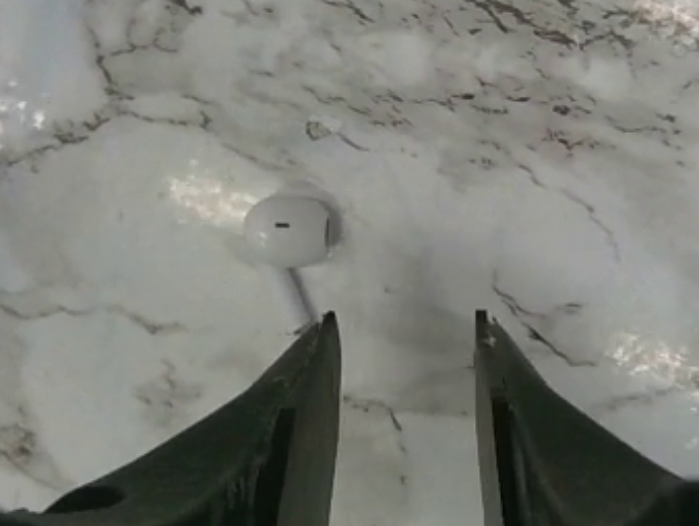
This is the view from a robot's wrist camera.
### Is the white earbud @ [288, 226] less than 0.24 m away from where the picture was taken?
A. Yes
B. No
A

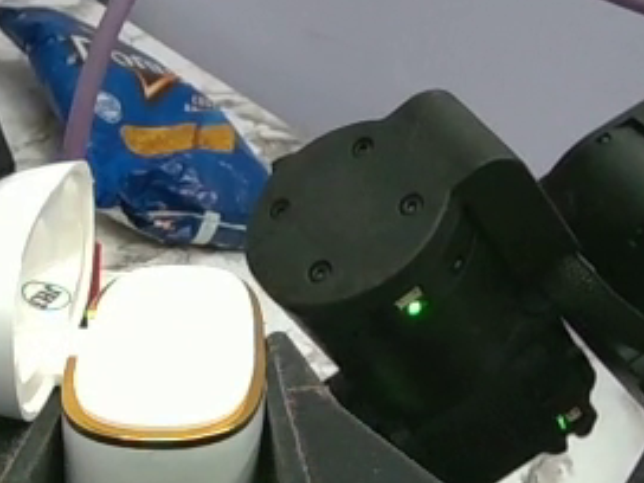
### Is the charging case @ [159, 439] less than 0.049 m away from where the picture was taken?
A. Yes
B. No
B

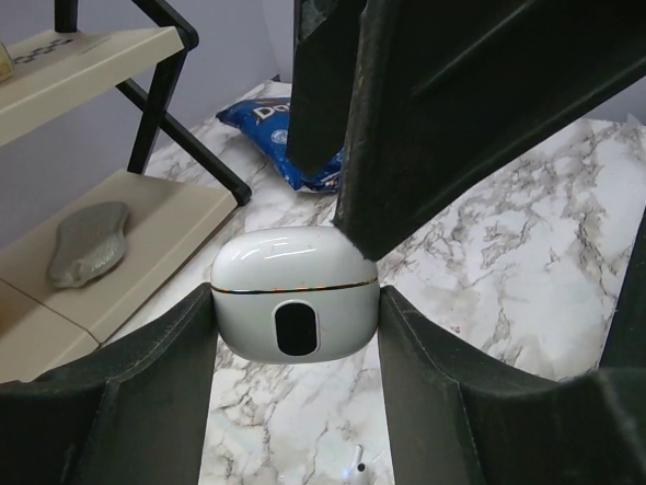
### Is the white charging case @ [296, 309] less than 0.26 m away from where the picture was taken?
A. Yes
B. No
A

